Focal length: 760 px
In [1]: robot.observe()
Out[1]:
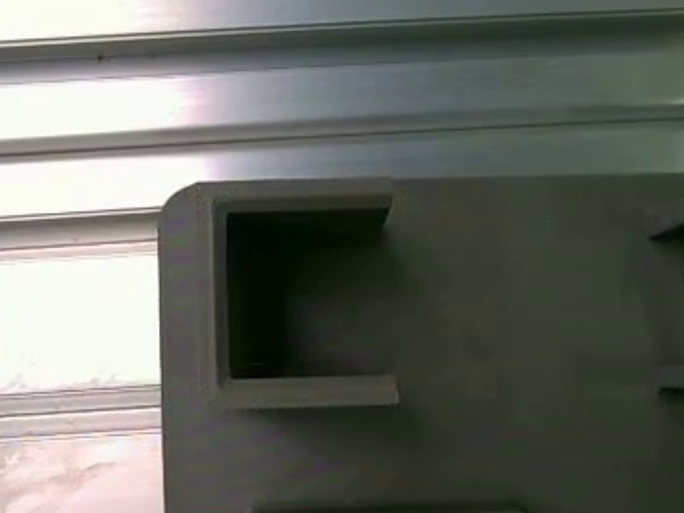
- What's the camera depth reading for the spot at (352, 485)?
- 0.161m.
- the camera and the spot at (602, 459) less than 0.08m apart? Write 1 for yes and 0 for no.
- 0
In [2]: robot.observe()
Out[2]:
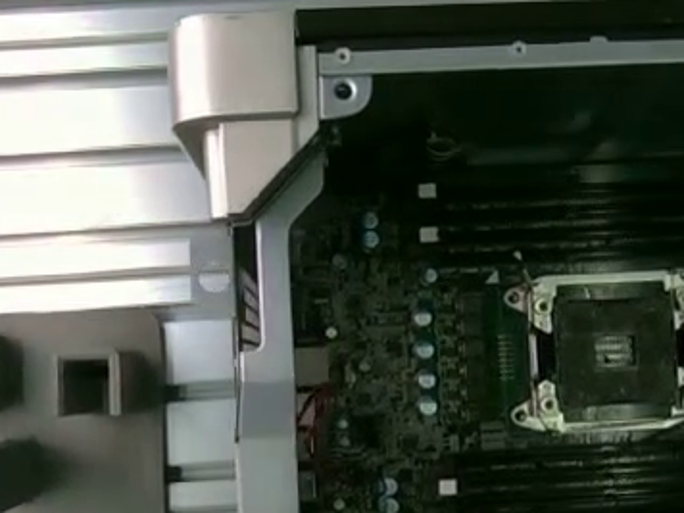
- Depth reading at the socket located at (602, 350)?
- It's 0.358m away.
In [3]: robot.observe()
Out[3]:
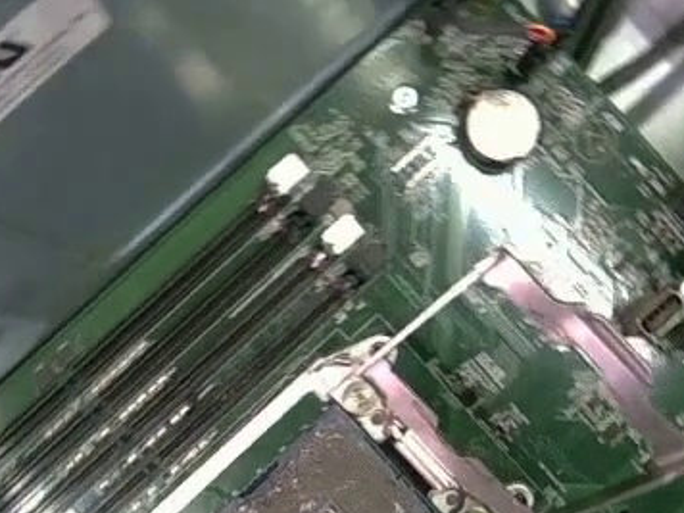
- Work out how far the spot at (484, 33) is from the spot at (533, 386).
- Roughly 0.099m.
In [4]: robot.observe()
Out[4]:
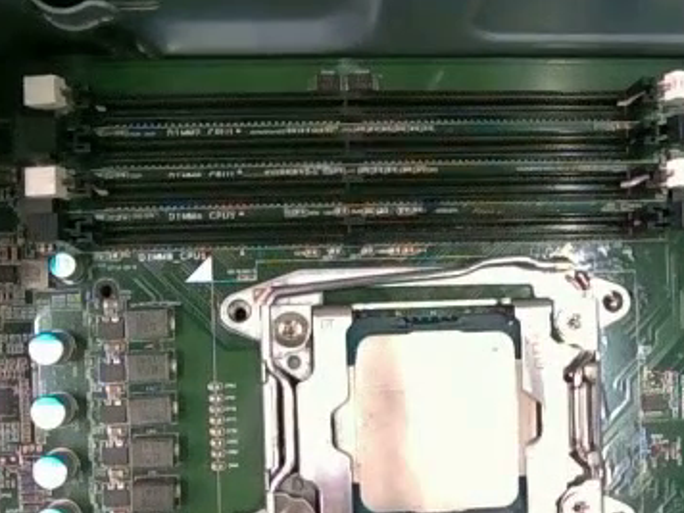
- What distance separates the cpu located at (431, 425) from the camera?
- The camera is 0.181m from the cpu located at (431, 425).
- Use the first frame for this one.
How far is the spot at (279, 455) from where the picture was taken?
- Roughly 0.161m from the viewpoint.
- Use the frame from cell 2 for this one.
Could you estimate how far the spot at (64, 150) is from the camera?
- The depth is 0.386m.
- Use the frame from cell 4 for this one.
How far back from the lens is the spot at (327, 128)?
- It's roughly 0.194m from the lens.
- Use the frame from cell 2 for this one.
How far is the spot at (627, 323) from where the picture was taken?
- 0.360m from the camera.
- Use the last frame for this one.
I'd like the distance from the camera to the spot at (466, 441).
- 0.181m.
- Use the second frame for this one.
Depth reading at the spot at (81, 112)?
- Roughly 0.389m.
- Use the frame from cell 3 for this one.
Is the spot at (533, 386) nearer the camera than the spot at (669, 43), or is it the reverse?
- Pretty sure it's the spot at (533, 386).
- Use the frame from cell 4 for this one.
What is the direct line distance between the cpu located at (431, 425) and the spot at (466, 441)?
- About 0.009m apart.
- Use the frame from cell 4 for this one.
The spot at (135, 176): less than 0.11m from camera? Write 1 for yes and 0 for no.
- 0
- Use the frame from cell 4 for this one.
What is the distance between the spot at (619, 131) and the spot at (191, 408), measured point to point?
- 0.127m or so.
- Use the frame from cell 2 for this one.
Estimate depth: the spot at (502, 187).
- Maybe 0.369m.
